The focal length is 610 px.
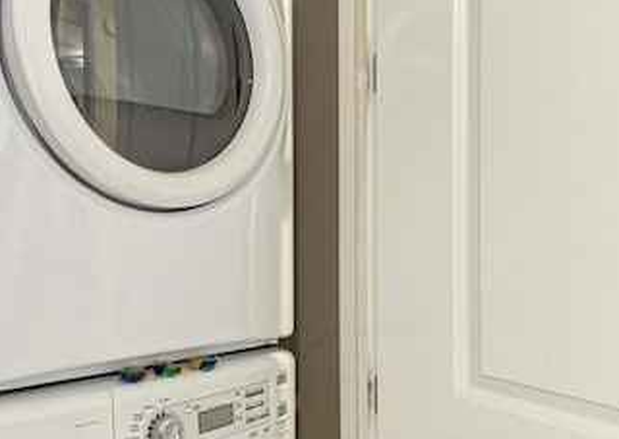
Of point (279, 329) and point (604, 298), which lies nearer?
point (604, 298)

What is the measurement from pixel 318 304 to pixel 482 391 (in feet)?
1.52

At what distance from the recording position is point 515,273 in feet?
2.88

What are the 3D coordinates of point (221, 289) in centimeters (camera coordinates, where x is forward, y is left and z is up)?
(98, 15, -11)

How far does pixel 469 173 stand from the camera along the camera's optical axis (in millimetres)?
937

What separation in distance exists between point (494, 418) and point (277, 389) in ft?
1.19

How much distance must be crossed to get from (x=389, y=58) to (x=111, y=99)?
0.47m

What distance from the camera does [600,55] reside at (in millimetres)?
788

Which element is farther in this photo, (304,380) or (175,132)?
(304,380)

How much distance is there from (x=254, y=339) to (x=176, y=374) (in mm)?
165

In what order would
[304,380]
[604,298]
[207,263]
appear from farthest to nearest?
[304,380]
[207,263]
[604,298]

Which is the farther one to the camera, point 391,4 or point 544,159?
point 391,4

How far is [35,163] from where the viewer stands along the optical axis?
76 centimetres

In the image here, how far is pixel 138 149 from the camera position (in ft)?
3.00

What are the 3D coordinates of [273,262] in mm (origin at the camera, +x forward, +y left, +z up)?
(1070, 66, -74)

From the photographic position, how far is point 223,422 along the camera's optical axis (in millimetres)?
972

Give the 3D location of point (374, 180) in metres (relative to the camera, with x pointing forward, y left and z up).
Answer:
(1.10, -0.11, 0.07)

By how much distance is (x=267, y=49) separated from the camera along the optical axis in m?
1.01

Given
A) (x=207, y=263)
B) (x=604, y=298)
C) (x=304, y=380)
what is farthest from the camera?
(x=304, y=380)

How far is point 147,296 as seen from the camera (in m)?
0.88

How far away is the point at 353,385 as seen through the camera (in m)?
1.15

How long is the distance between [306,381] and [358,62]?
700mm

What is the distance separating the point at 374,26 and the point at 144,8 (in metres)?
0.41
